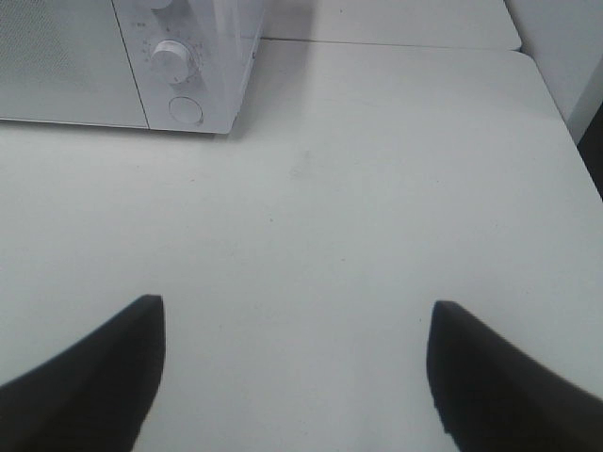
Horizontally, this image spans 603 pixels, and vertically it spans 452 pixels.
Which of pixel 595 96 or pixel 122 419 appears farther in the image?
pixel 595 96

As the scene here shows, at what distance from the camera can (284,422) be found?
33.3 centimetres

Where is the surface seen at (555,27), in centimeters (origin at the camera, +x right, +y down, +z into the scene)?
(32.3, -23.1, 60.6)

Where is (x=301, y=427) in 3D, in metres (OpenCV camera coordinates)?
(-0.001, 0.153, 0.331)

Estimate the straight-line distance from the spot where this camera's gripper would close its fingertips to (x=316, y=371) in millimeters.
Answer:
255

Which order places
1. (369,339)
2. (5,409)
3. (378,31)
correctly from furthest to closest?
(378,31) → (369,339) → (5,409)

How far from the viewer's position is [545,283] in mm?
412

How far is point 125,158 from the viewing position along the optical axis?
517 millimetres

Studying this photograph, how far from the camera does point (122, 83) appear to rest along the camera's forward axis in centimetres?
48.8

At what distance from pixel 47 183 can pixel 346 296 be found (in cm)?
33.0

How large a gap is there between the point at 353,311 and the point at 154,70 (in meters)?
0.29

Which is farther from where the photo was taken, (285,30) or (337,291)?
(285,30)

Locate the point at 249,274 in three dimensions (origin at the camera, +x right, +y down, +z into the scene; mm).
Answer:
(-47, 58, 417)

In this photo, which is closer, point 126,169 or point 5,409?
point 5,409

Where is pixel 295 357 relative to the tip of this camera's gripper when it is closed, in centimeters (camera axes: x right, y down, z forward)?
(-0.5, 8.4, 24.5)

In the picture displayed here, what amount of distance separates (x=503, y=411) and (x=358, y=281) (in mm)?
327

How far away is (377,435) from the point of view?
0.33m

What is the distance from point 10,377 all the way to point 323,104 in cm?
42.2

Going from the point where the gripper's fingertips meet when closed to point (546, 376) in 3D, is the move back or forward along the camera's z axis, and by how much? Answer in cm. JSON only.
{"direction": "back", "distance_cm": 3.3}

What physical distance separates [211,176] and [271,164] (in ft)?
0.22

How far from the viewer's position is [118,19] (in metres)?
0.44

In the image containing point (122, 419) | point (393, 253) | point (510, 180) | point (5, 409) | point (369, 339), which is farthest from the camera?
point (510, 180)

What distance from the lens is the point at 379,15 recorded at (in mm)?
733

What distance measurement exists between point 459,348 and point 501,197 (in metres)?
0.42

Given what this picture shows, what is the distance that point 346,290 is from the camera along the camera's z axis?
40.6cm

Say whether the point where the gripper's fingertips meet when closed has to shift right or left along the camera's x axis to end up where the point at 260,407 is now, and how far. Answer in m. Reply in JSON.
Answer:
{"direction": "left", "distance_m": 0.030}

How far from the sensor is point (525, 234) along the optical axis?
0.45 m
